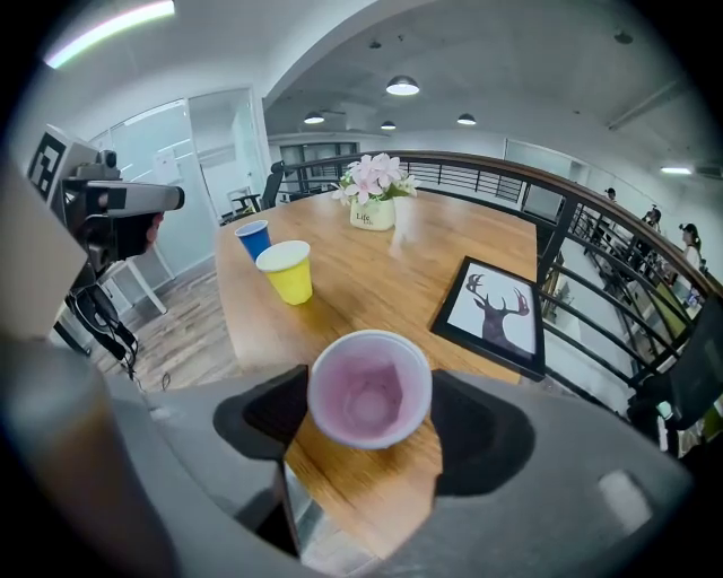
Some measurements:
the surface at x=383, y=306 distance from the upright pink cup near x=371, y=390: 14.6 centimeters
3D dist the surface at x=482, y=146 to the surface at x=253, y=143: 572.4 centimeters
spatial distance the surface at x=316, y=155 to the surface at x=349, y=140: 132.7 centimeters
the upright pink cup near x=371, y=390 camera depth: 10.6 centimeters
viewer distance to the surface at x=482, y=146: 353.9 centimeters
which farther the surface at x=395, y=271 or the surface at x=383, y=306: The surface at x=395, y=271
